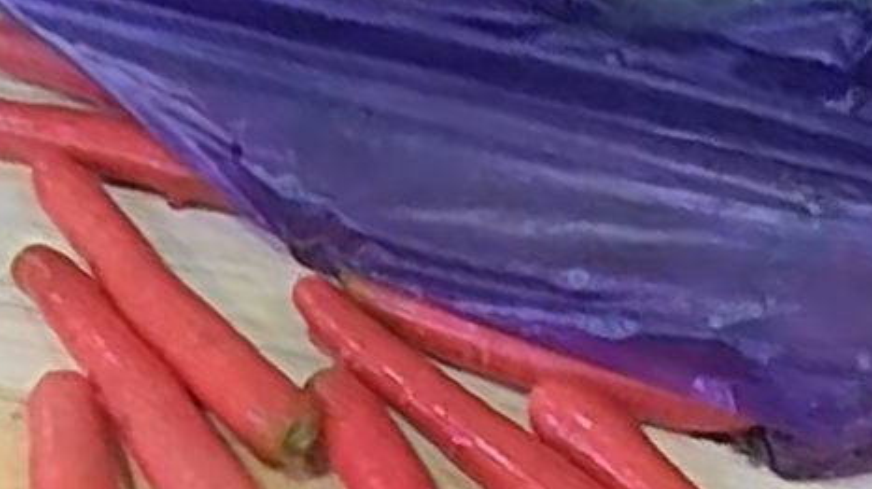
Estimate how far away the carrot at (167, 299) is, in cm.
69.8
